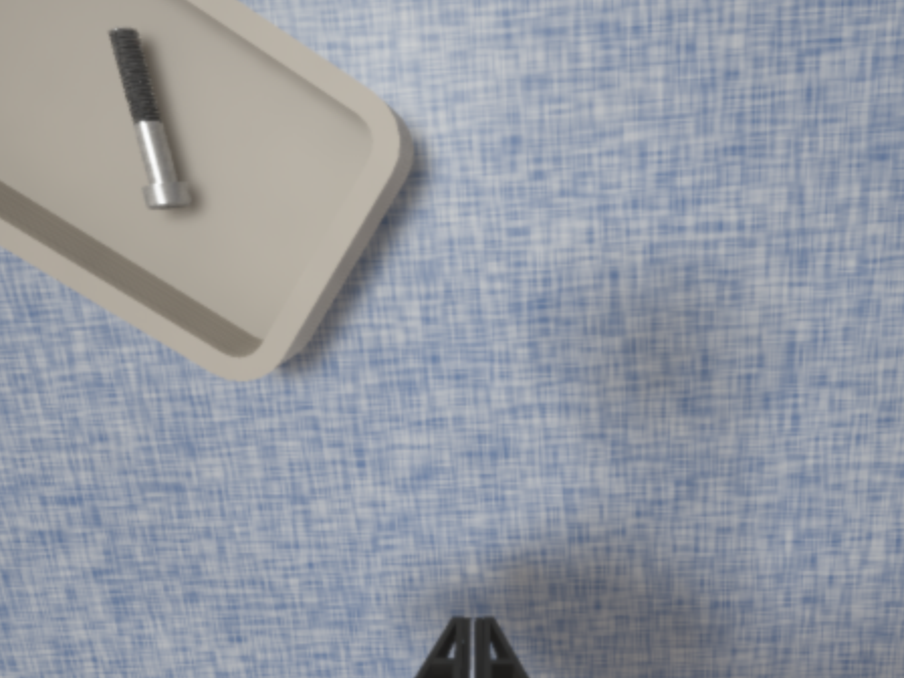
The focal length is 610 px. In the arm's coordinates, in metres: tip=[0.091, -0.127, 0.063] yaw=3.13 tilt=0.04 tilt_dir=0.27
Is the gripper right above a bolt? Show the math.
Bolt: at (148, 124)
Spot straight below the gripper: (480, 523)
Error right in the image ≈ -0.096 m
Error up in the image ≈ 0.128 m
Image right, in the arm's axes = (cos(yaw), sin(yaw)) = (cos(3.13), sin(3.13)) = (-1.000, 0.012)
Image up, in the arm's axes = (-sin(yaw), cos(yaw)) = (-0.012, -1.000)
Move = error right × image right + error up × image up = -0.096 × (-1.000, 0.012) + 0.128 × (-0.012, -1.000) = (0.094, -0.129) m
Goal = tip + move = (0.091, -0.127) + (0.094, -0.129) = (0.185, -0.256) m
Length of the move = √(0.094² + (-0.129)²) = 0.160 m
Lined up (within 0.02 m)? 0.160 ≥ 0.02, so no
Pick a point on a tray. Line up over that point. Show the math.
Tray: at (47, 114)
Spot straight below the gripper: (480, 523)
Error right in the image ≈ -0.132 m
Error up in the image ≈ 0.131 m
Image right, in the arm's axes = (cos(yaw), sin(yaw)) = (cos(3.13), sin(3.13)) = (-1.000, 0.012)
Image up, in the arm's axes = (-sin(yaw), cos(yaw)) = (-0.012, -1.000)
Move = error right × image right + error up × image up = -0.132 × (-1.000, 0.012) + 0.131 × (-0.012, -1.000) = (0.130, -0.133) m
Goal = tip + move = (0.091, -0.127) + (0.130, -0.133) = (0.221, -0.260) m
Length of the move = √(0.130² + (-0.133)²) = 0.186 m
Lined up before moving (within 0.02 m)? 0.186 ≥ 0.02, so no
